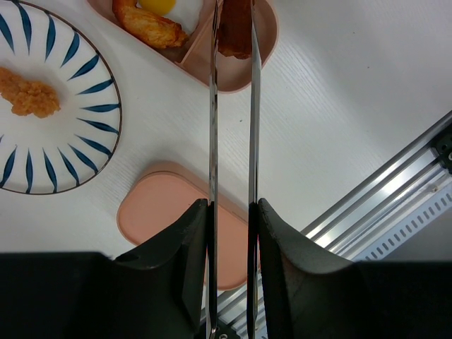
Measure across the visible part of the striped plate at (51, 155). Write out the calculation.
Actual span ≈ 19.1 cm
Edges: (60, 18), (60, 191)
Span in pixels = 191 - 18 = 173 px
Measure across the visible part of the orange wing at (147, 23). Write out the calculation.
Actual span ≈ 2.9 cm
Edges: (139, 39), (153, 13)
Span in pixels = √((153 - 139)² + (39 - 13)²) = 30 px
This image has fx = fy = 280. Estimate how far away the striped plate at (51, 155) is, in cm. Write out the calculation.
Depth = focal length × actual span / span in pixels = 280 × 19.1 / 173 = 30.9 cm
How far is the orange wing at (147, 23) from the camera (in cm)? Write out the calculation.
Depth = focal length × actual span / span in pixels = 280 × 2.9 / 30 = 27.1 cm
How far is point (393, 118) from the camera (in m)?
0.36
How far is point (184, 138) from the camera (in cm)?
34.0
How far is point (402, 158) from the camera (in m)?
0.39
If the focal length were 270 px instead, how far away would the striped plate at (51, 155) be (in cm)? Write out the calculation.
Depth = focal length × actual span / span in pixels = 270 × 19.1 / 173 = 29.8 cm
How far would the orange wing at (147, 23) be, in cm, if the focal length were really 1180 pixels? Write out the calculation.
Depth = focal length × actual span / span in pixels = 1180 × 2.9 / 30 = 114.1 cm
